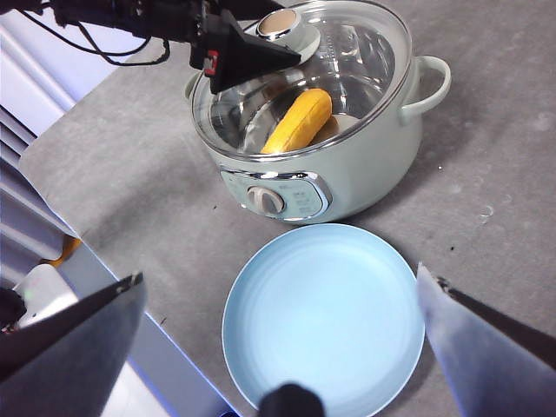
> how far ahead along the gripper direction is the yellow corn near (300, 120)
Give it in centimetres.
33.7 centimetres.
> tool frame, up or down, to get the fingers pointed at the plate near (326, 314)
Down.
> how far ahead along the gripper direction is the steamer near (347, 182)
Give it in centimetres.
25.0 centimetres.
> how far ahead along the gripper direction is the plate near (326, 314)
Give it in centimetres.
21.4 centimetres.
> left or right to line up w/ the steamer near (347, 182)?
Right.
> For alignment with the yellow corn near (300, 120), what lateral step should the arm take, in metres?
0.018 metres right.
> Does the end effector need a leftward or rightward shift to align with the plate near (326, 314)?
Right.
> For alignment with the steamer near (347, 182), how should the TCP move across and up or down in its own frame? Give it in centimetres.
6.2 centimetres right, 4.4 centimetres down.
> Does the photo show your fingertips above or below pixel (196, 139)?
Below.
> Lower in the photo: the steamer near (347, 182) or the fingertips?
The fingertips.
